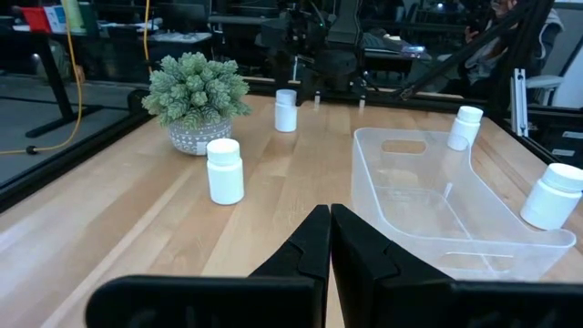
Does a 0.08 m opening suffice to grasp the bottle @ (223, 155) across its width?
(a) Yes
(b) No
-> (a) Yes
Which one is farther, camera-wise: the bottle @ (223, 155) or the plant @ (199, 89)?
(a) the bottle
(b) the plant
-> (b) the plant
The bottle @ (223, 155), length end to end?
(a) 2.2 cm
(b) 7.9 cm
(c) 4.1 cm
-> (b) 7.9 cm
